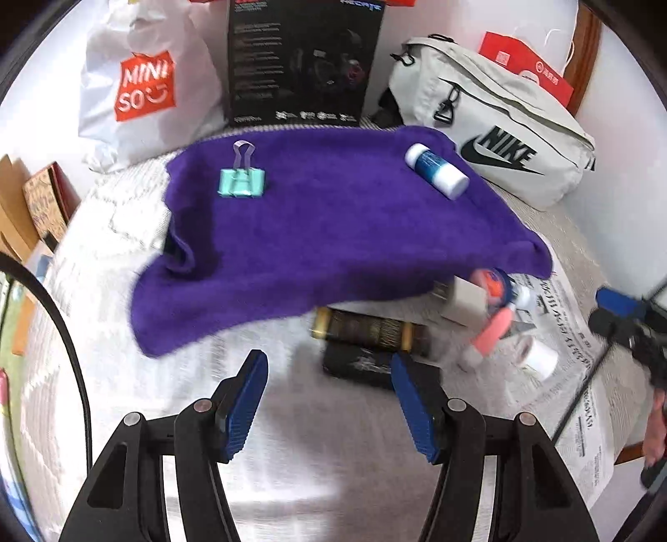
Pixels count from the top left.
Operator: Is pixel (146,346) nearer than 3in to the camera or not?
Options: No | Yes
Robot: No
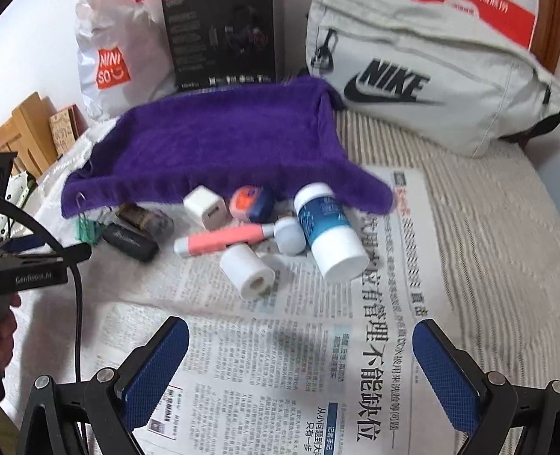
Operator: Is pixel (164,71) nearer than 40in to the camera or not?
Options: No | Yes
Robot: Yes
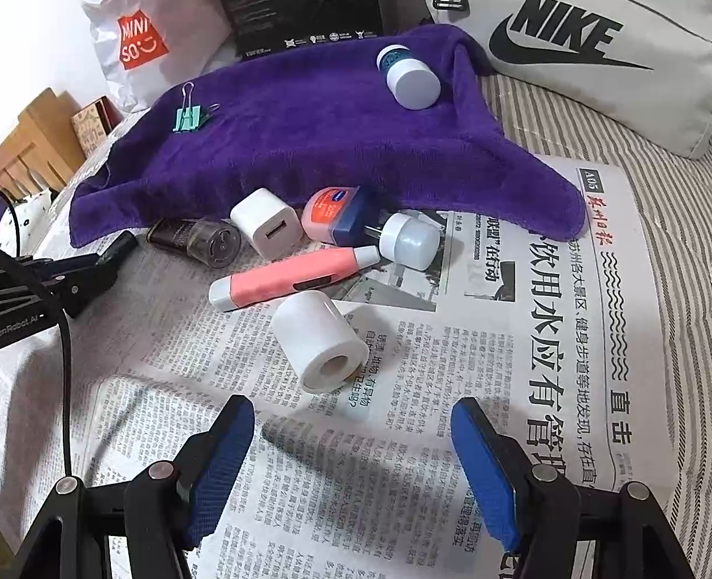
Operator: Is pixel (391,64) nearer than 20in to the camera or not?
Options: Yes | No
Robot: Yes
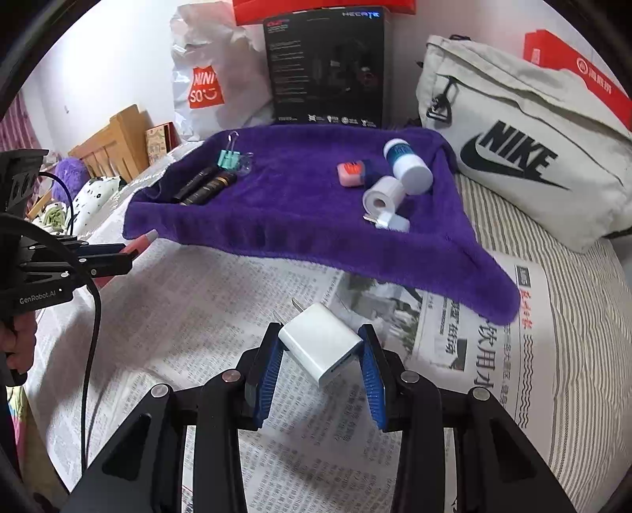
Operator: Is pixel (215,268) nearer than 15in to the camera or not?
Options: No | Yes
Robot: Yes
